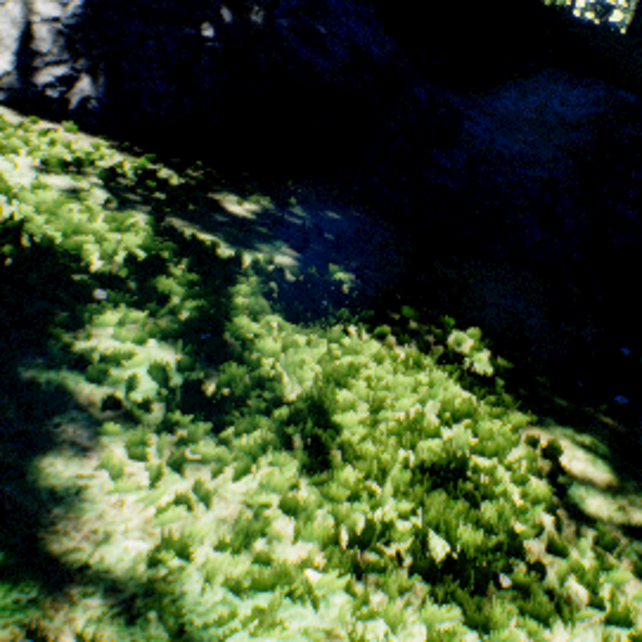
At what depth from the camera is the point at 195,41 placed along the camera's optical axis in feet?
27.3

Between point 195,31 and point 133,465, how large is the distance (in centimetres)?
668

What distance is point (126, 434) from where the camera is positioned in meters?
2.95

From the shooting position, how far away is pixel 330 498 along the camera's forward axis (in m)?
3.00

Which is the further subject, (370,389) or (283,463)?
(370,389)

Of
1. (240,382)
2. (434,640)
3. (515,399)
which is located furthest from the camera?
(515,399)

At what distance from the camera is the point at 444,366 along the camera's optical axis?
14.7ft

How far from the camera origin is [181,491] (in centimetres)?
276

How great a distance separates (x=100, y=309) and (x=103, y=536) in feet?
5.08

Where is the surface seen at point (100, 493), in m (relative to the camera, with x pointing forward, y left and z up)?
(2.73, 0.68, -0.52)

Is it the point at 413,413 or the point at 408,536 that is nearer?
the point at 408,536

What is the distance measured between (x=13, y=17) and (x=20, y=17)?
88 mm

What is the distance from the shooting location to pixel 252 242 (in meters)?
5.70

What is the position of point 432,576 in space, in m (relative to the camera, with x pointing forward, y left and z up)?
(2.71, -0.40, -0.83)

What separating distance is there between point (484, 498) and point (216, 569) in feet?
4.19

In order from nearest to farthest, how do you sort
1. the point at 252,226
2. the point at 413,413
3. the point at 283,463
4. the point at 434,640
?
the point at 434,640, the point at 283,463, the point at 413,413, the point at 252,226

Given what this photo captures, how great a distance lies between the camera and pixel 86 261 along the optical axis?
4465 millimetres

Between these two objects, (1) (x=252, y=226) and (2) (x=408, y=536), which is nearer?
(2) (x=408, y=536)

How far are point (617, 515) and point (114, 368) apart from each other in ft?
7.53

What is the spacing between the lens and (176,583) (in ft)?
7.94

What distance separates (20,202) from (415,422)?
9.93 feet

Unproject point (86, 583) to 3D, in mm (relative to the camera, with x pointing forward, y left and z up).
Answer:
(2336, 600, -672)

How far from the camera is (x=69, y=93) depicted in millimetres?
7500
